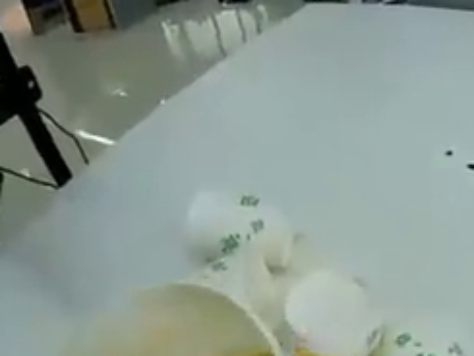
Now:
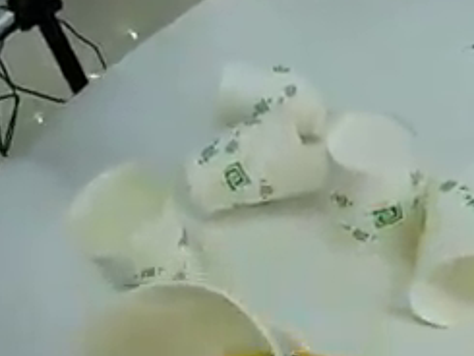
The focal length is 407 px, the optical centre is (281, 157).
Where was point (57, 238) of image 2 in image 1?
[40, 351]
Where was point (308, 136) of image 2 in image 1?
[276, 267]
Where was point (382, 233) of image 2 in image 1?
out of view
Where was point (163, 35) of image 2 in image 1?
[138, 135]
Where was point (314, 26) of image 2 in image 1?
[288, 129]
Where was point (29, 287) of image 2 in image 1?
out of view
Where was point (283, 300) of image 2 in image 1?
out of view
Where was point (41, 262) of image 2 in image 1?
out of view
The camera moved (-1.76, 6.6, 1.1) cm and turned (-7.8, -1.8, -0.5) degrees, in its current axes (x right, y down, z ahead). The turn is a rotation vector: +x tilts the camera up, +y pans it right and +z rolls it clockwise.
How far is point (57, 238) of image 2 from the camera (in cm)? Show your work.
Match in image 1: (40, 351)
Lens distortion: too large to triangulate
Estimated depth: about 33.0 cm
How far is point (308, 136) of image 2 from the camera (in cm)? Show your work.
Match in image 1: (276, 267)
Lens distortion: small
Without the rotation = (276, 267) rotated by (7.8, 1.8, 0.5) degrees = (288, 209)
Shift in y = 209 - 136 = 73 px
Pixels from centre = 209 - 157 = 52 px
Depth = (focal length * move down - pixels from centre * move ahead) / shift = (407 * 6.6 - 52 * 1.1) / 73 = (2686.2 - 57.2) / 73 = 2629 / 73 = 36.0 cm
